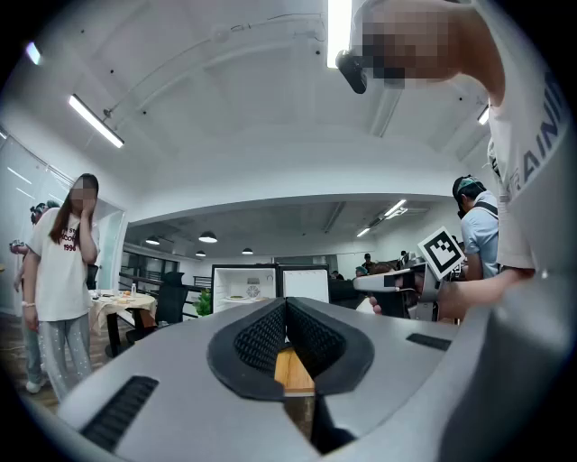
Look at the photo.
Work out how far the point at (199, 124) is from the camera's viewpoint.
1983 millimeters
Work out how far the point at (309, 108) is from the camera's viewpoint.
1835 millimeters
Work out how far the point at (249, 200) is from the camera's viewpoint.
1812 millimeters
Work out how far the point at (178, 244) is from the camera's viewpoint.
4504 millimeters
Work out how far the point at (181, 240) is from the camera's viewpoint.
4621 millimeters
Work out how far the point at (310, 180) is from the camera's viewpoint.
1808 millimeters
